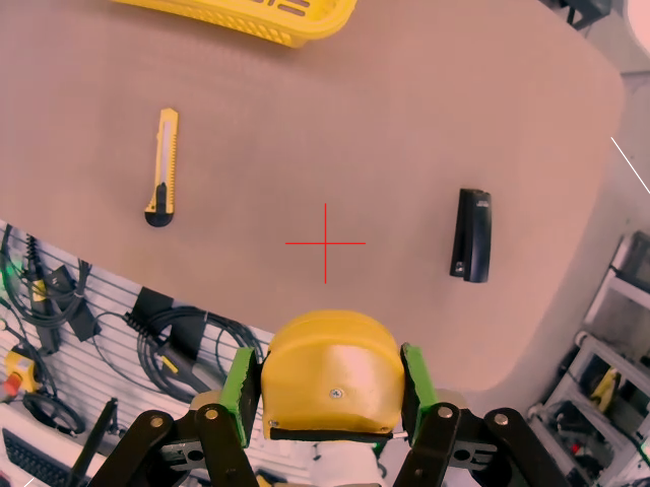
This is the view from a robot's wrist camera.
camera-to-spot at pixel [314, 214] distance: 447mm
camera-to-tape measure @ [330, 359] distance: 118mm
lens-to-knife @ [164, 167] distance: 406mm
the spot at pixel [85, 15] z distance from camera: 344mm
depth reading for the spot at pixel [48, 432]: 625mm
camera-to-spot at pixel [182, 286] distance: 459mm
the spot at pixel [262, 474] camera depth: 743mm
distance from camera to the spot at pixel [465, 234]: 437mm
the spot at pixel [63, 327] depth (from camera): 606mm
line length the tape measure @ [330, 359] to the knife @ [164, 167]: 374mm
